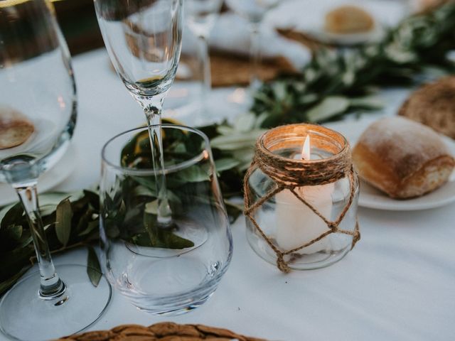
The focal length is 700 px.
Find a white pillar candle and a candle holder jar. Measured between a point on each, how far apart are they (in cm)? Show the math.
White pillar candle: at (302, 216), depth ~ 50.4 cm
Candle holder jar: at (302, 198), depth ~ 49.3 cm
Difference across the image ~ 1.3 cm
Depth difference = 50.4 - 49.3 = 1.1 cm
Straight-line distance = sqrt(difference across the image**2 + depth difference**2) = sqrt(1.3**2 + 1.1**2) = 1.7 cm
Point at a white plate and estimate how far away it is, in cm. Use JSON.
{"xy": [348, 37], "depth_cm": 100.8}
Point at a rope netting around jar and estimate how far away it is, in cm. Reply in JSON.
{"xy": [300, 178], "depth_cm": 48.2}
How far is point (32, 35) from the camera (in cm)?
45.6
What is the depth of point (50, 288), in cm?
49.7
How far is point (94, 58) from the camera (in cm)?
98.8
